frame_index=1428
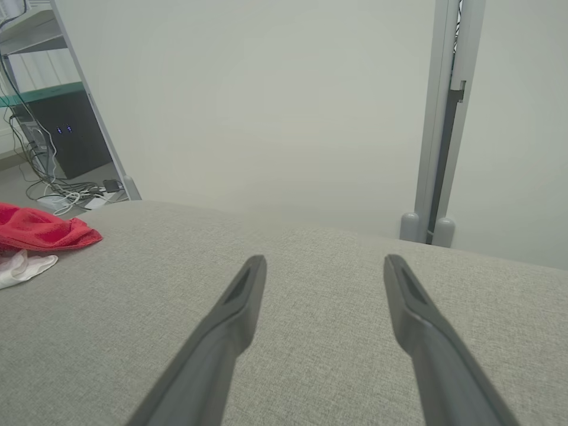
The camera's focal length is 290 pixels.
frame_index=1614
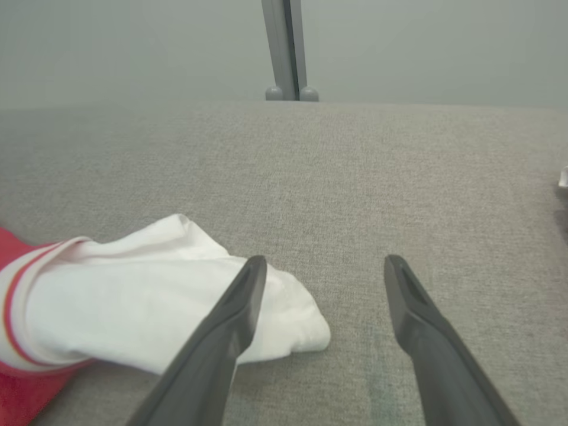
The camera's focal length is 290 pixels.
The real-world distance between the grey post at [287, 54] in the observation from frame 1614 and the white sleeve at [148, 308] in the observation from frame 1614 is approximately 60.6 cm.
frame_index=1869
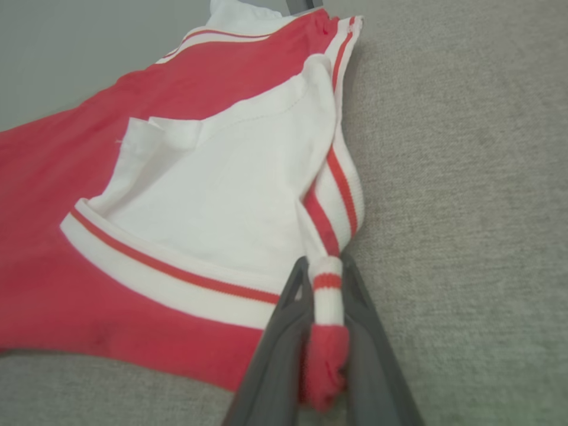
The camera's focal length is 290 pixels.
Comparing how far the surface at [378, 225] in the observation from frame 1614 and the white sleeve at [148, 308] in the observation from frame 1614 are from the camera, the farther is the surface at [378, 225] in the observation from frame 1614.
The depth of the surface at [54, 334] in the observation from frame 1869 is 12.1 cm.
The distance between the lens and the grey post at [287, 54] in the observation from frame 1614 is 60.1 cm.
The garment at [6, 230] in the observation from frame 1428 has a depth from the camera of 37.3 cm.
